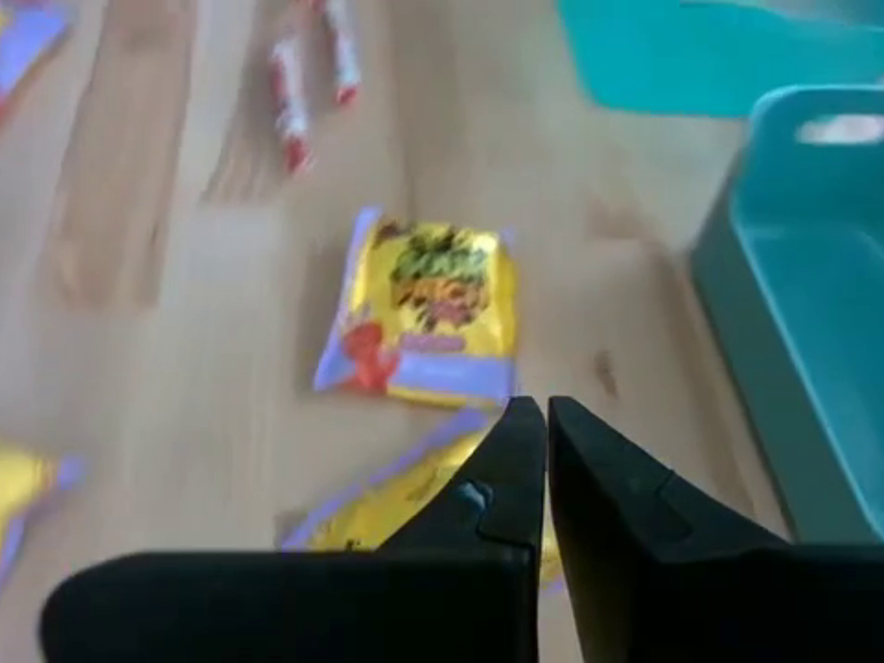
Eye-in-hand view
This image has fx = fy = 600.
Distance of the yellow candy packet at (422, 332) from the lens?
22.4 centimetres
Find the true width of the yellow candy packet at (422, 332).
6.6 centimetres
